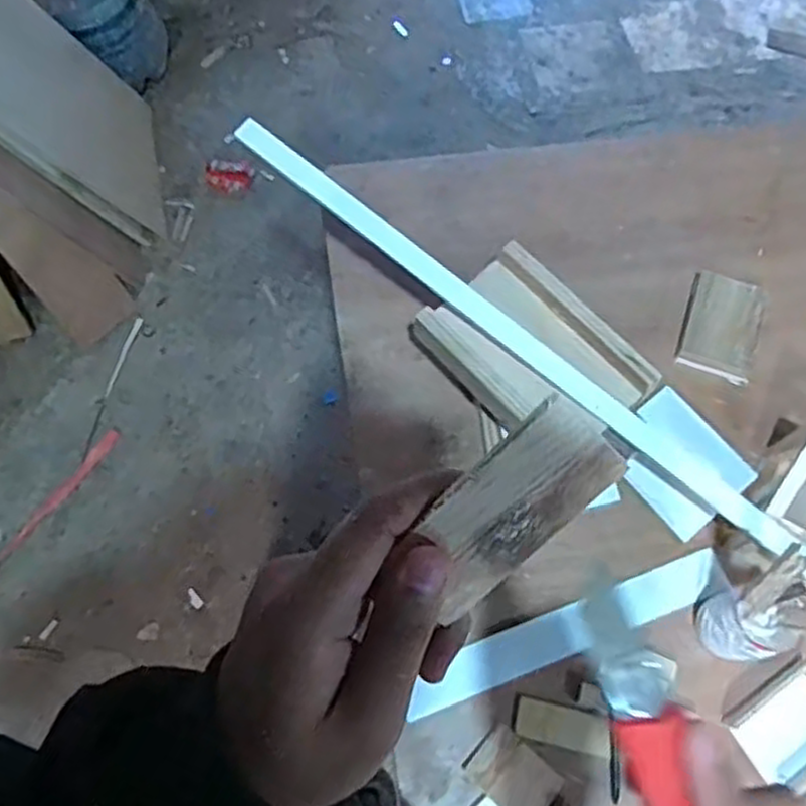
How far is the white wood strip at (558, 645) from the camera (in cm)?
71.3
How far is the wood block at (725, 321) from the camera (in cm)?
83.2
